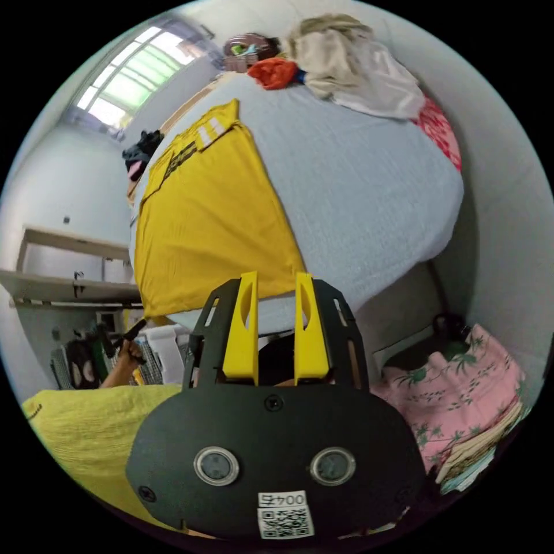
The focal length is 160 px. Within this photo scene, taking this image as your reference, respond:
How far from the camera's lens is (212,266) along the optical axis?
1.270 feet

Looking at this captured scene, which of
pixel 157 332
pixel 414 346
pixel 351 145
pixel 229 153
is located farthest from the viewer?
pixel 157 332

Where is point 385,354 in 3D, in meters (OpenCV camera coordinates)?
(0.903, 0.616, 1.110)

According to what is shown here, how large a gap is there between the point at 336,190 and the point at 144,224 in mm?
823

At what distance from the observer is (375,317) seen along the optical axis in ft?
3.823

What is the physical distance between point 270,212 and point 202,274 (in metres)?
0.235

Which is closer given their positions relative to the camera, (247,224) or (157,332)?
(247,224)

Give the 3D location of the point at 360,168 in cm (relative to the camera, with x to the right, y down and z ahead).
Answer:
(17.7, -24.5, 27.0)

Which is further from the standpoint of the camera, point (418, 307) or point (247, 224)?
point (418, 307)

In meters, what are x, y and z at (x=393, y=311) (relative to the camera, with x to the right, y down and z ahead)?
(0.941, 0.241, 1.109)

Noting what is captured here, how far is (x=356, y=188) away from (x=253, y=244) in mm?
250

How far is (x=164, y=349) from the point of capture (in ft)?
4.388

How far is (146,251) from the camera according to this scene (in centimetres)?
54.1

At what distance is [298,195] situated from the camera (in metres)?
0.323

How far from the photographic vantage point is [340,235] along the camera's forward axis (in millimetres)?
284

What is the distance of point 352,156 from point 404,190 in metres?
0.139

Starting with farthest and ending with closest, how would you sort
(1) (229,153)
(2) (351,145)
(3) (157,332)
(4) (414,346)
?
(3) (157,332)
(4) (414,346)
(1) (229,153)
(2) (351,145)

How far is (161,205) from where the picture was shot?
0.534 meters

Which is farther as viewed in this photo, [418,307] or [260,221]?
[418,307]

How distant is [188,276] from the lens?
417 millimetres

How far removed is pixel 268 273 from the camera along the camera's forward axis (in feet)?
1.070

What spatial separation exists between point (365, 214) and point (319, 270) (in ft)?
0.466

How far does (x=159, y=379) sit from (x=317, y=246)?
1814 mm
